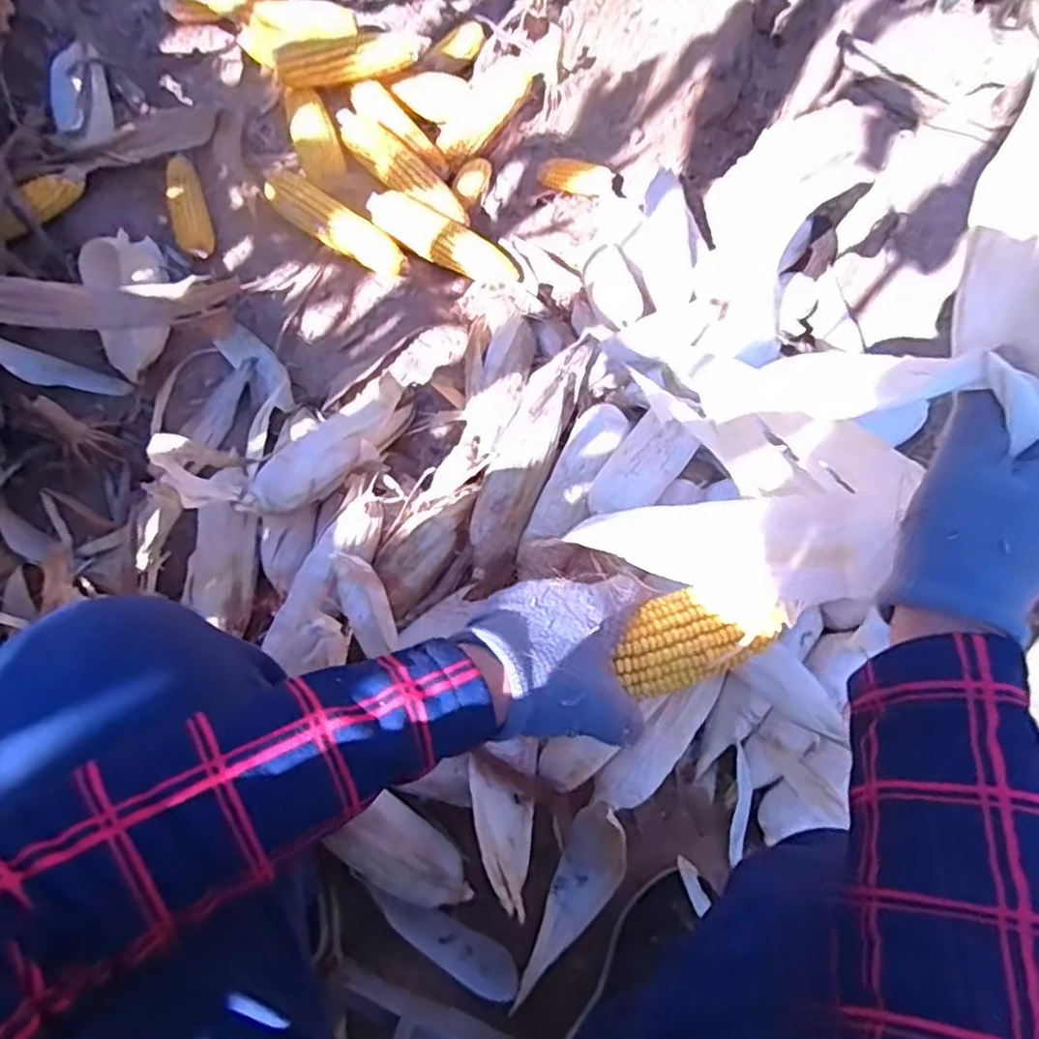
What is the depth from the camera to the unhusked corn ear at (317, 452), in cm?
70.5
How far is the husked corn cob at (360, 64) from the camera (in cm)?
84.6
